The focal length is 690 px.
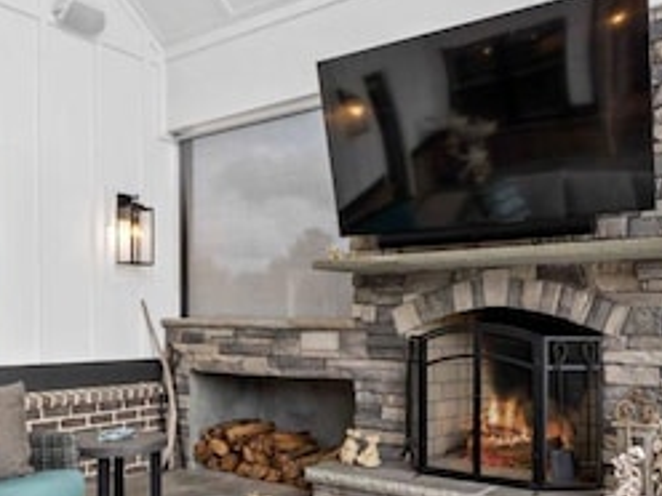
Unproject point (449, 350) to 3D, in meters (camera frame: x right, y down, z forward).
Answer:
(0.67, 0.59, 3.77)

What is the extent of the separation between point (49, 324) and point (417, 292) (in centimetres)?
248

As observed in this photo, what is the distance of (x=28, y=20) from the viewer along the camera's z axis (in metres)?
4.67

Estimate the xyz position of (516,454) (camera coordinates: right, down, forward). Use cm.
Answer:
(97, 109, 345)

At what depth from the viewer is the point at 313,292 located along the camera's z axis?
4674 mm

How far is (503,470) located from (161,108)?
12.0 feet

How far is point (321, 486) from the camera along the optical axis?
12.1 ft

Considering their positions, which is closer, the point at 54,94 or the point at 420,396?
the point at 420,396

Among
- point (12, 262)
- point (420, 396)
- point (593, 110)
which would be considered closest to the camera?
point (593, 110)

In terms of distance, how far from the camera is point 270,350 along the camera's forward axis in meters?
4.54

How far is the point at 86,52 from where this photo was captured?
4974 mm

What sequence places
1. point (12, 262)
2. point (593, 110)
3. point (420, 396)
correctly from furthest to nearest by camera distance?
point (12, 262), point (420, 396), point (593, 110)

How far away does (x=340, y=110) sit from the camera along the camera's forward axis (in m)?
3.93

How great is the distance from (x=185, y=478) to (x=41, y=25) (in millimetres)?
3133

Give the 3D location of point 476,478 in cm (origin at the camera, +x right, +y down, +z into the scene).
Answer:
(75, 118, 337)

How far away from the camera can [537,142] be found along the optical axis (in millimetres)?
3265

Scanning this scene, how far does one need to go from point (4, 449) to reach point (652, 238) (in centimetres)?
291

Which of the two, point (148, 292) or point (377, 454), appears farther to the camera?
point (148, 292)

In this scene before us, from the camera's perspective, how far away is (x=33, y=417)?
4.38 metres

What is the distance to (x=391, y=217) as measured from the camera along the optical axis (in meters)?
3.76

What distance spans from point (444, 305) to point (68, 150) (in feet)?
9.16

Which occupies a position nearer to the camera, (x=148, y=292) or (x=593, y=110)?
(x=593, y=110)

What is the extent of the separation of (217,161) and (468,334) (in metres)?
2.49
